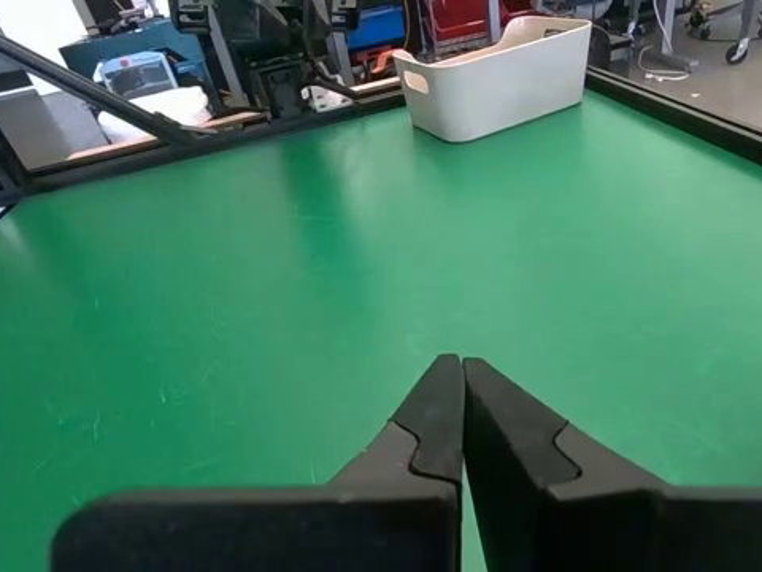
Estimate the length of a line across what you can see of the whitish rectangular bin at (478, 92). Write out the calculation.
True size: about 20.0 cm
Edges: (406, 103), (587, 53)
Size in the image = sqrt((587 - 406)^2 + (103 - 53)^2) = 188 px
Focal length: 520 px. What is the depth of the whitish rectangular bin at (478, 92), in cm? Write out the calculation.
Distance = focal length * true size / size in the image = 520 * 20.0 / 188 = 55.3 cm
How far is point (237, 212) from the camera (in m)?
0.50
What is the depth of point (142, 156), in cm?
66.5
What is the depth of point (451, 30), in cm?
291.3
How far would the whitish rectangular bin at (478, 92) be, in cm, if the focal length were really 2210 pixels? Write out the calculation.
Distance = focal length * true size / size in the image = 2210 * 20.0 / 188 = 235.1 cm
